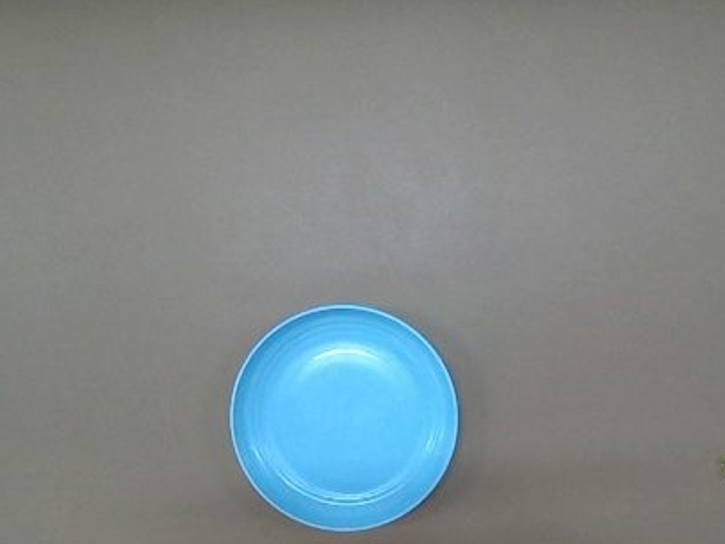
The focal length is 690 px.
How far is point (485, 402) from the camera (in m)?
0.622
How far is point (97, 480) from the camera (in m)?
0.627
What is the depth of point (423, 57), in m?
0.599
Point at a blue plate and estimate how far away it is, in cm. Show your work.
Pixel: (344, 418)
Edge pixels: (230, 418), (458, 418)
Apparent size = 458 - 230 = 228 px
Physical size ≈ 19.8 cm
Depth = focal length * physical size / apparent size = 690 * 19.8 / 228 = 59.9 cm
